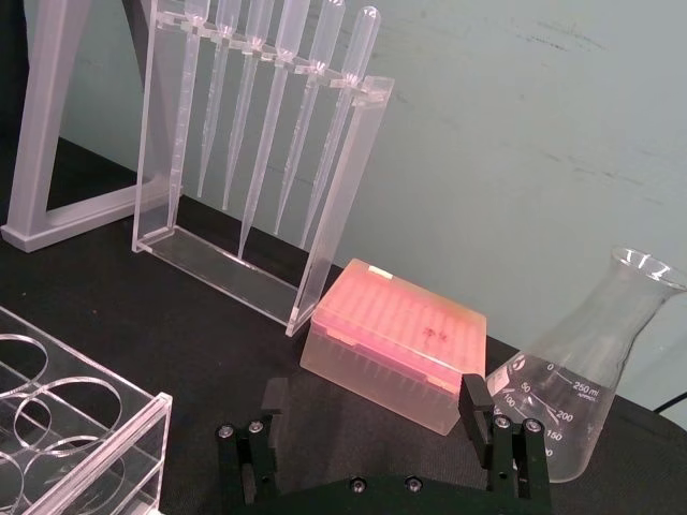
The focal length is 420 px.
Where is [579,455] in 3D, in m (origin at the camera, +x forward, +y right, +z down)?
(0.252, 0.142, 0.119)

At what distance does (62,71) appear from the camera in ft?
0.898

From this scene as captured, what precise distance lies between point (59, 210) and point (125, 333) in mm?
141

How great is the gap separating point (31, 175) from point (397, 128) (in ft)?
1.579

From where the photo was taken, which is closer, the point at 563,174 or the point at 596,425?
the point at 596,425

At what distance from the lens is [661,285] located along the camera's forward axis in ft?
0.713

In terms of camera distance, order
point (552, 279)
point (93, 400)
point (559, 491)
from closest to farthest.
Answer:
point (93, 400), point (559, 491), point (552, 279)

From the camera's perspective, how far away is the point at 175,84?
11.55 inches

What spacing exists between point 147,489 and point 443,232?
1.894 ft

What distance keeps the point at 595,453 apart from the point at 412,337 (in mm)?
172

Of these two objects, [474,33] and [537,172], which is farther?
[537,172]

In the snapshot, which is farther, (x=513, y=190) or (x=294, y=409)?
(x=513, y=190)

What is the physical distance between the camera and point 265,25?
10.32 inches

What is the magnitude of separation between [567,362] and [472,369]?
0.054 metres

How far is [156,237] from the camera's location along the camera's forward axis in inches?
14.07

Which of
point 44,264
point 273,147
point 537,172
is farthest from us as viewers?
point 273,147

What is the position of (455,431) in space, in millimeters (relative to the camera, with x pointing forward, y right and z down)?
(283, 76, 117)

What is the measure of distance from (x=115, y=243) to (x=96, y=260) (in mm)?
29

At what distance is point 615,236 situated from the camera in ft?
1.946

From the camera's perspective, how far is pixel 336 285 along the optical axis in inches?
11.61

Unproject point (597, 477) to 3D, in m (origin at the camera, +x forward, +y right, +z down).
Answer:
(0.288, 0.175, 0.152)

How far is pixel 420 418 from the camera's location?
277mm

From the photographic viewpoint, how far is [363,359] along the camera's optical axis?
272 mm
